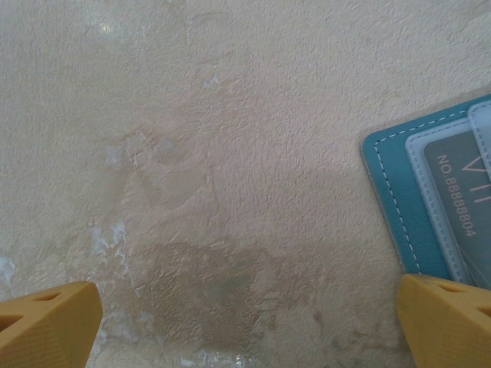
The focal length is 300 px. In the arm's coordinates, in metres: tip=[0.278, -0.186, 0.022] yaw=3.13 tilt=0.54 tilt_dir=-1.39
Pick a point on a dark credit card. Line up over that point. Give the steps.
Dark credit card: pixel (454, 160)
Going straight down, the gripper lands at: (247, 284)
Error right in the image ≈ 0.062 m
Error up in the image ≈ 0.041 m
Image right, in the arm's axes = (cos(yaw), sin(yaw)) = (cos(3.13), sin(3.13)) = (-1.000, 0.012)
Image up, in the arm's axes = (-sin(yaw), cos(yaw)) = (-0.012, -1.000)
Move = error right * image right + error up * image up = 0.062 * (-1.000, 0.012) + 0.041 * (-0.012, -1.000) = (-0.062, -0.040) m
New position = tip + move = (0.278, -0.186) + (-0.062, -0.040) = (0.216, -0.226) m
Distance to move = sqrt((-0.062)^2 + (-0.040)^2) = 0.074 m
Lined up to begin with (within 0.02 m)? 0.074 >= 0.02, so no
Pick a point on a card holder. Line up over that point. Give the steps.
Card holder: pixel (411, 191)
Going straight down, the gripper lands at: (247, 284)
Error right in the image ≈ 0.051 m
Error up in the image ≈ 0.032 m
Image right, in the arm's axes = (cos(yaw), sin(yaw)) = (cos(3.13), sin(3.13)) = (-1.000, 0.012)
Image up, in the arm's axes = (-sin(yaw), cos(yaw)) = (-0.012, -1.000)
Move = error right * image right + error up * image up = 0.051 * (-1.000, 0.012) + 0.032 * (-0.012, -1.000) = (-0.051, -0.031) m
New position = tip + move = (0.278, -0.186) + (-0.051, -0.031) = (0.227, -0.217) m
Distance to move = sqrt((-0.051)^2 + (-0.031)^2) = 0.060 m
Lined up to begin with (within 0.02 m)? 0.060 >= 0.02, so no
